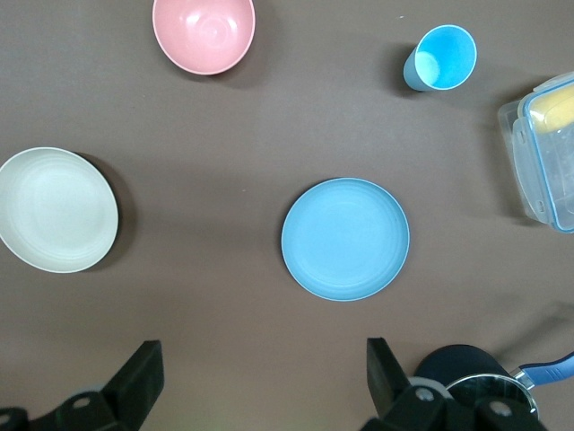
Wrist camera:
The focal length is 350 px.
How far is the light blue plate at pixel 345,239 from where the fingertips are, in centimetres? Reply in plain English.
The distance from the fingertips to the light blue plate at pixel 345,239 is 41.4 cm.
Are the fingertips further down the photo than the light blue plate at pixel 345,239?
Yes.
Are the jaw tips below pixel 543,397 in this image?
No.
